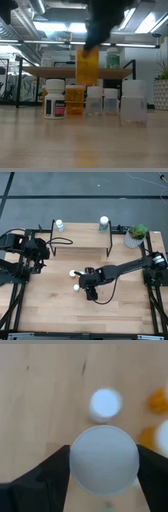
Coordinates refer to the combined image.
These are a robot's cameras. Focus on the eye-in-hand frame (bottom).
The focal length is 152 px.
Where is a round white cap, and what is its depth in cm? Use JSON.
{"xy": [104, 459], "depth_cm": 8.8}
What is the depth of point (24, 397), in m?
0.22
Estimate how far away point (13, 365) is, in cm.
22.8
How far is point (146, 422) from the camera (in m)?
0.22
